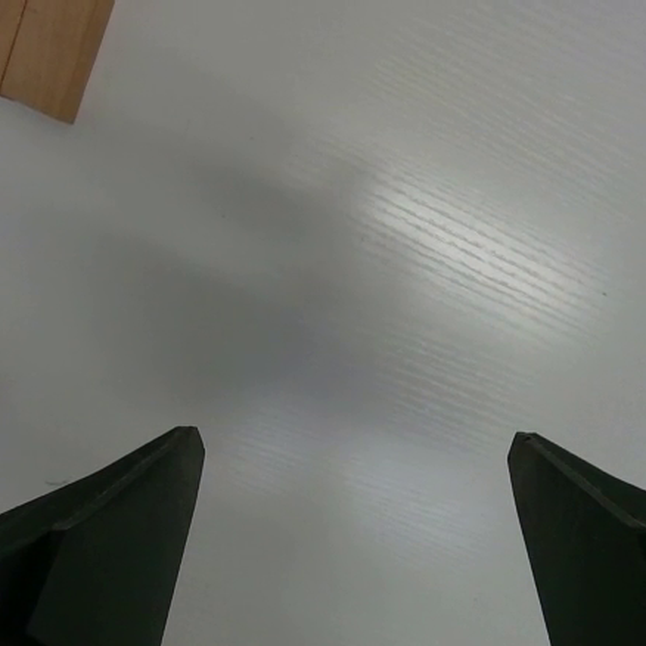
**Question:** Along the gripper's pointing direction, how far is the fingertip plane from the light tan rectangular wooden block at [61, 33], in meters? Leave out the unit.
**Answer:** 0.165

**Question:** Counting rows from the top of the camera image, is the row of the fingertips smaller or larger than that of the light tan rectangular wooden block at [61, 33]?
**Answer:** larger

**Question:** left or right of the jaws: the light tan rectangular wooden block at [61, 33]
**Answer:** left

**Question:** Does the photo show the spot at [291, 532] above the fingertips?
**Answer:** no

